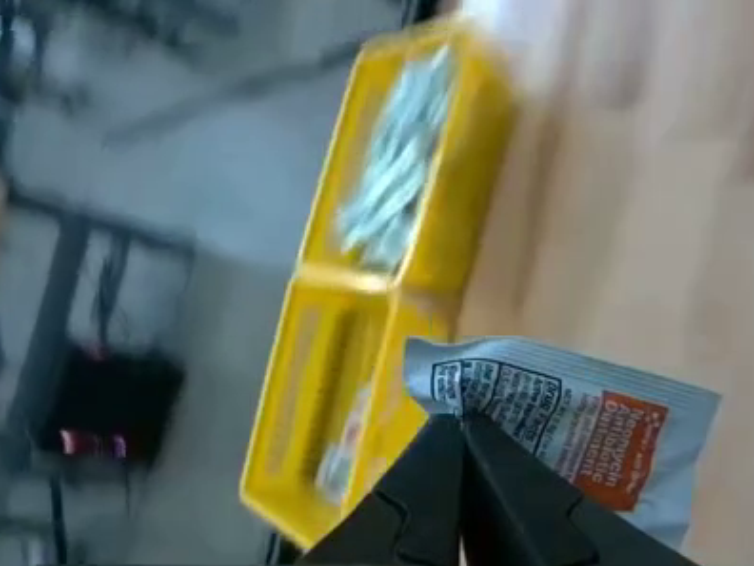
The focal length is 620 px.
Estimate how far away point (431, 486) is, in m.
0.08
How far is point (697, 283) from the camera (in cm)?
26.7
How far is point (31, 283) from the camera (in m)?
2.72
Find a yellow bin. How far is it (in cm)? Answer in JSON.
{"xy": [433, 273], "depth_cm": 34.2}
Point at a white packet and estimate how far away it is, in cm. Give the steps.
Pixel: (606, 420)
Endpoints: (407, 385), (694, 469)
Size in pixels = √((694 − 407)² + (469 − 385)²) = 299 px
Actual size ≈ 5.5 cm
Distance from the camera = focal length × actual size ÷ size in pixels = 620 × 5.5 ÷ 299 = 11.4 cm
